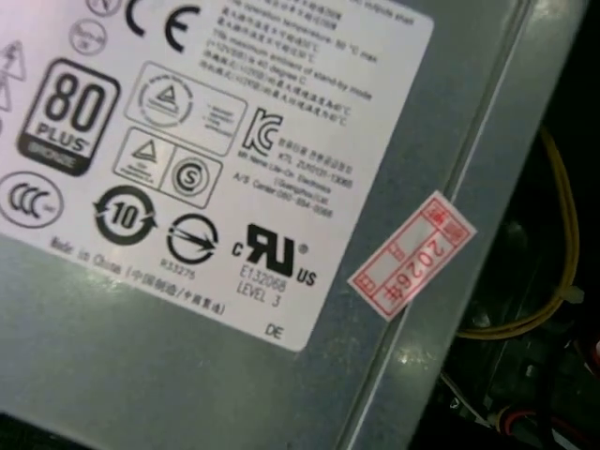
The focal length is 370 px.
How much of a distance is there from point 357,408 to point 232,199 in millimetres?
28

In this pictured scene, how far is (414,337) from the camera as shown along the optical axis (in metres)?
0.043

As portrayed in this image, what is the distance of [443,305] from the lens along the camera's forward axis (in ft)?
0.143

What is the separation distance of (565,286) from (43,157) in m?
0.142

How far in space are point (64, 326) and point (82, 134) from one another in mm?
22

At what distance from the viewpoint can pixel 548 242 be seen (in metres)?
0.196

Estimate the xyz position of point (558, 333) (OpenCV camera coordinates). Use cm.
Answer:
(13.3, 5.3, 18.8)

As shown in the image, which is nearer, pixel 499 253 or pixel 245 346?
pixel 245 346

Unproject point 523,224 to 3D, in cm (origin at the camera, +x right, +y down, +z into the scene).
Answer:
(12.1, -0.3, 19.9)

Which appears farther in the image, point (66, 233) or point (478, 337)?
point (478, 337)

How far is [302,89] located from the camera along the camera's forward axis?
0.142 feet

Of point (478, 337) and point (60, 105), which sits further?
point (478, 337)

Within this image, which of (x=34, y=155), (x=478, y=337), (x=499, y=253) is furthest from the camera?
(x=499, y=253)

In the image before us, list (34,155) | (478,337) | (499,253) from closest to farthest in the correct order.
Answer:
(34,155) → (478,337) → (499,253)

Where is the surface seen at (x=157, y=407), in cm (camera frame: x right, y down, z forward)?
(-1.6, 2.1, 4.3)

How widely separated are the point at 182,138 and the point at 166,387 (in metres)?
0.029

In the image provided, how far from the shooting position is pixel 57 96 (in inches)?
1.67

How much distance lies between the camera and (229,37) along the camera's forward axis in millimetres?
43

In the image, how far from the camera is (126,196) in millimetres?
43

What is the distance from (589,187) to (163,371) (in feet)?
0.596

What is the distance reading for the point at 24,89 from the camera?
0.139 ft

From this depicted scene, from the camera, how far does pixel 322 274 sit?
0.043 m
